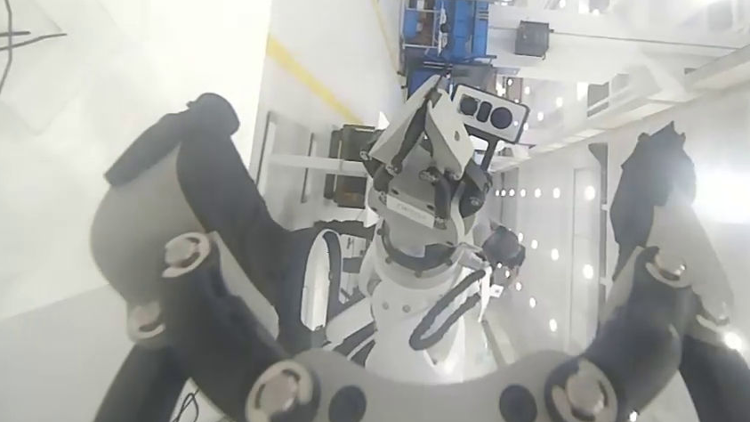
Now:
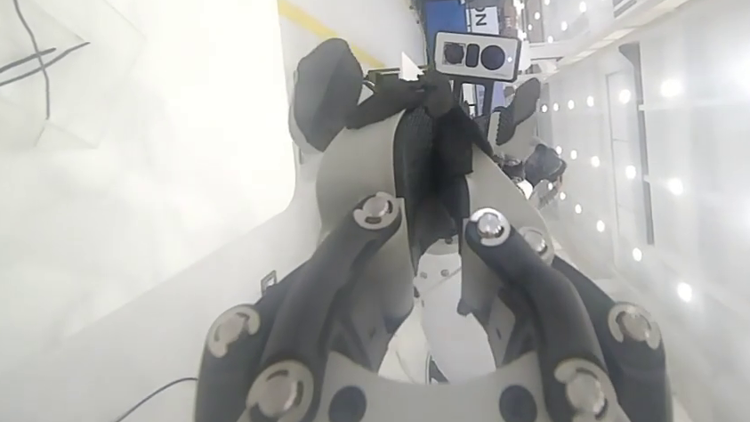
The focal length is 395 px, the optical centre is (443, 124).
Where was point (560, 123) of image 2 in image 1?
[525, 209]
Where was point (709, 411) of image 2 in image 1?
out of view
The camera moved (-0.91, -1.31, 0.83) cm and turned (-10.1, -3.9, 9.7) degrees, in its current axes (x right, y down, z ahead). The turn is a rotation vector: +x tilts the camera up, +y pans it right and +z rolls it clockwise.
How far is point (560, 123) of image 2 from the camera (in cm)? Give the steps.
Same point in image 1: (525, 209)
Lens distortion: small
Without the rotation = (525, 209) rotated by (10.1, 3.9, -9.7) degrees = (559, 122)
Shift in x = 559 - 560 = -1 px, too small to triangulate
Estimated depth ≈ 734.8 cm
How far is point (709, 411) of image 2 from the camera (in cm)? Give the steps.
Same point in image 1: out of view, so can't triangulate
Estimated depth ≈ 485.1 cm
